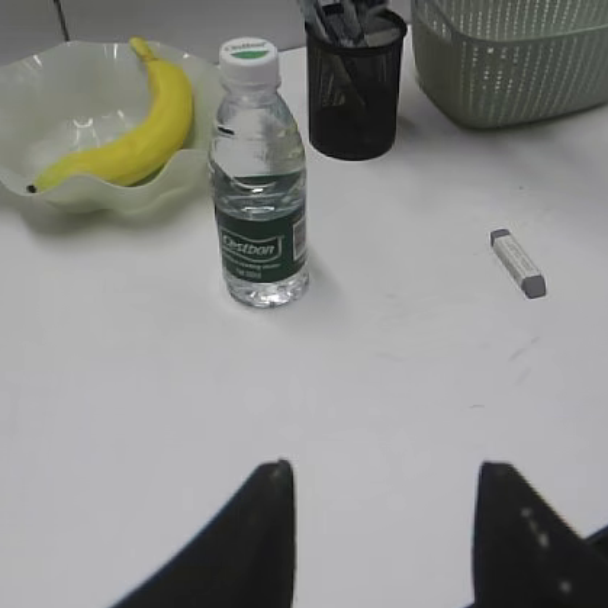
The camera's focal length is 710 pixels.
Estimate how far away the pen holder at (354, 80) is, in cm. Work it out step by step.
Actual size ~ 7.4 cm
Opposite edges: (308, 87), (398, 84)
Size in the image = sqrt((398 - 308)**2 + (87 - 84)**2) = 90 px
Depth = focal length * actual size / size in the image = 710 * 7.4 / 90 = 58.4 cm
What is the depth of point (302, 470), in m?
0.402
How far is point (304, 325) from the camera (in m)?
0.478
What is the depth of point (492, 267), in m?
0.528
